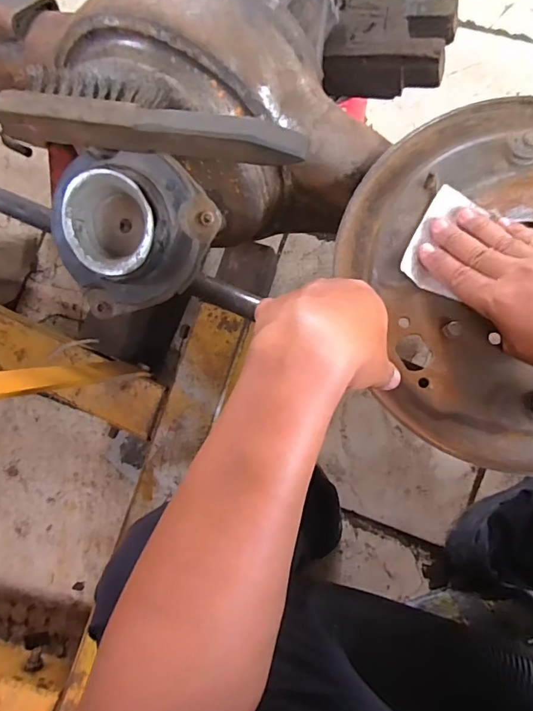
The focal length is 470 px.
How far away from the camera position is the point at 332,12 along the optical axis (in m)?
0.534

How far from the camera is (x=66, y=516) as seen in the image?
73.9 centimetres

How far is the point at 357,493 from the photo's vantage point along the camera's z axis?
0.706 metres

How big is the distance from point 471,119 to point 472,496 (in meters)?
0.510

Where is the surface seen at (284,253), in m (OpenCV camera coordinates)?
(0.030, -0.166, 0.778)

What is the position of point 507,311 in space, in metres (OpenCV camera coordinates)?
(0.166, -0.030, 0.325)

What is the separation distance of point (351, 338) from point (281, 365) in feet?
0.145

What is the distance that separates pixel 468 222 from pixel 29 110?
340 millimetres

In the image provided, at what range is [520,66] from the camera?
2.478ft

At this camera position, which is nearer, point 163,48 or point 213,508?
point 213,508

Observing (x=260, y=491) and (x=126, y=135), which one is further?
(x=126, y=135)

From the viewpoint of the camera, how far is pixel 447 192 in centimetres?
38.5

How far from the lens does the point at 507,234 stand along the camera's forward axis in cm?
36.2

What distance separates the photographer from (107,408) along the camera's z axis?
0.611 m

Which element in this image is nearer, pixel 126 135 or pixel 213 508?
pixel 213 508

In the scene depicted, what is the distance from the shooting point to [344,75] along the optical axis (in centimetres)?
58.7

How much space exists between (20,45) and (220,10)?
214mm

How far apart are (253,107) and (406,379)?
0.248 metres

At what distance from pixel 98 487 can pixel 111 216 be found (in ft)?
1.610

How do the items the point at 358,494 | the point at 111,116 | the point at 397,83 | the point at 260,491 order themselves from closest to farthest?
1. the point at 260,491
2. the point at 111,116
3. the point at 397,83
4. the point at 358,494

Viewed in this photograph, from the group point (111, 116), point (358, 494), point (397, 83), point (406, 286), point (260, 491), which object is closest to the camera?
point (260, 491)

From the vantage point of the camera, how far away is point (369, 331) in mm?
259

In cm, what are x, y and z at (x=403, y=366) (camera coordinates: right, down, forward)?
(11.0, 0.9, 37.9)
